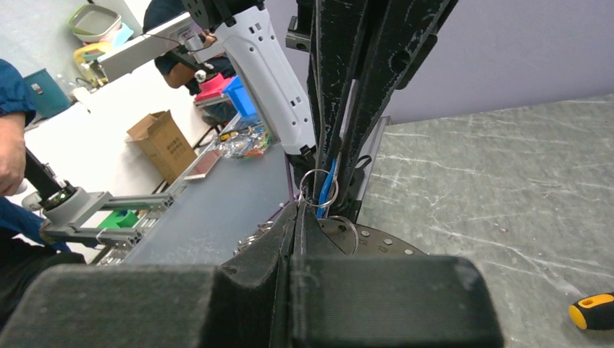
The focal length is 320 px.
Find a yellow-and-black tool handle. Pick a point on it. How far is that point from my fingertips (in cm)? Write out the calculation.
Where the fingertips would meet: at (300, 212), depth ≈ 14.9 cm
Yellow-and-black tool handle: at (591, 311), depth ≈ 28.4 cm
Forward = object depth - fingertip depth = 28.4 - 14.9 = 13.5 cm
Right of the fingertips ≈ 26.1 cm
Down from the fingertips ≈ 10.8 cm
Straight-line distance = √(forward² + right² + down²) = √(13.5² + 26.1² + 10.8²) = 31.3 cm
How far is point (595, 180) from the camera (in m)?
0.419
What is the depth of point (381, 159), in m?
0.632
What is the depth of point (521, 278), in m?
0.355
